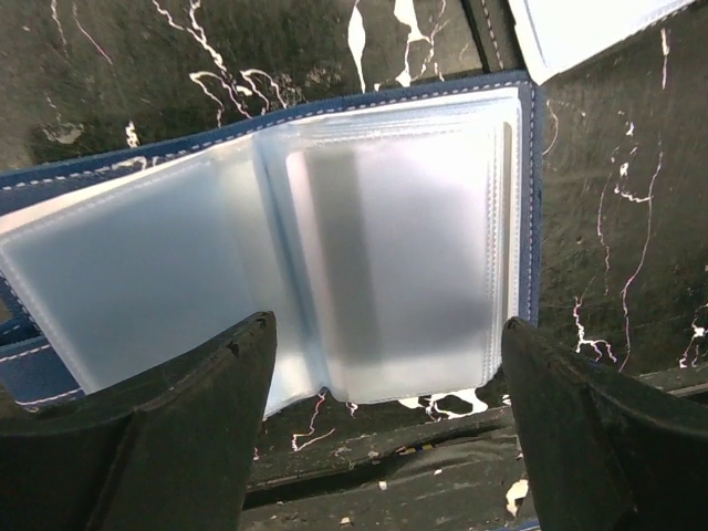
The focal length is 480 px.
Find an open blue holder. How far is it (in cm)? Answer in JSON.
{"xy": [398, 222], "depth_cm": 13.6}
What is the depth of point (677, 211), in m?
0.176
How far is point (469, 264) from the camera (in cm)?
14.6
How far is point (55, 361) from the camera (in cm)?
12.3
